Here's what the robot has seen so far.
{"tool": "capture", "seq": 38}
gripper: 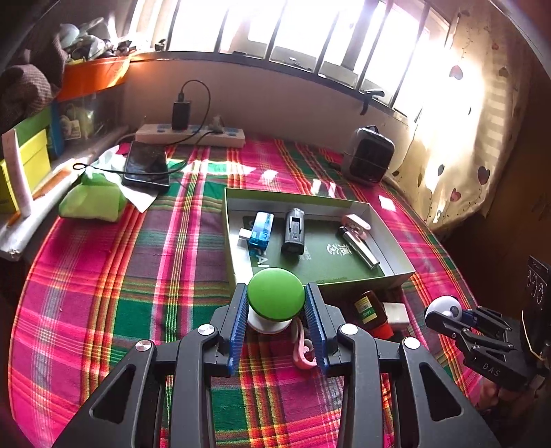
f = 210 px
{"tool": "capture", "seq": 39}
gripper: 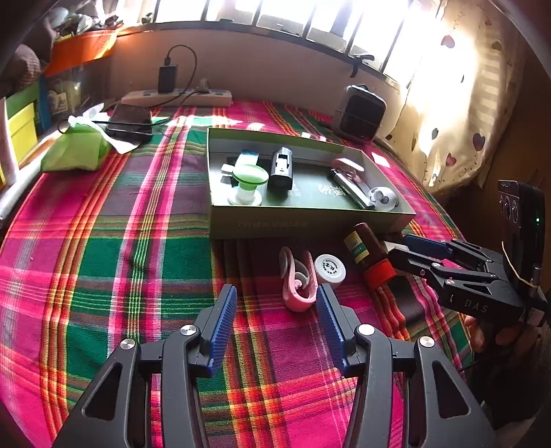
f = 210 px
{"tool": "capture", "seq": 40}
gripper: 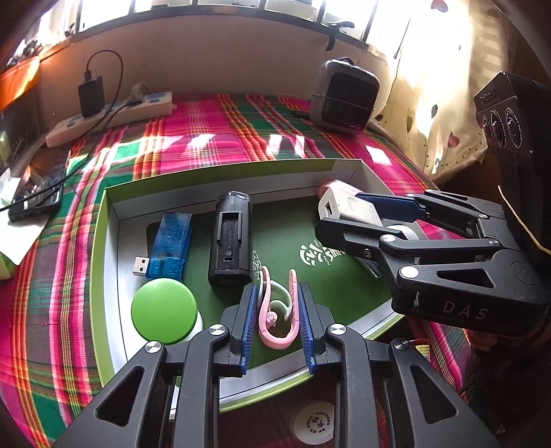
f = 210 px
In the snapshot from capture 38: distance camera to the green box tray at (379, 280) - 22.1 centimetres
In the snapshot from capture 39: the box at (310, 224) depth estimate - 18.3 centimetres
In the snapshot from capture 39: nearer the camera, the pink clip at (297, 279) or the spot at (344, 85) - the pink clip at (297, 279)
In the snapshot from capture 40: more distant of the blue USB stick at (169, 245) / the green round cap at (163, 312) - the blue USB stick
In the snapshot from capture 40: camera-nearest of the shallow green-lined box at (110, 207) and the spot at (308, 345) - the spot at (308, 345)
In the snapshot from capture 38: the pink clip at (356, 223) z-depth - 31.0 centimetres
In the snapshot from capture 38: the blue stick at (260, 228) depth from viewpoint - 25.2 centimetres
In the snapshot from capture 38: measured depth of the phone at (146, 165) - 28.2 centimetres
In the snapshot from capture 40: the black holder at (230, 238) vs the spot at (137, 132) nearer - the black holder at (230, 238)
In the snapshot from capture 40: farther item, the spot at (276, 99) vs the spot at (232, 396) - the spot at (276, 99)
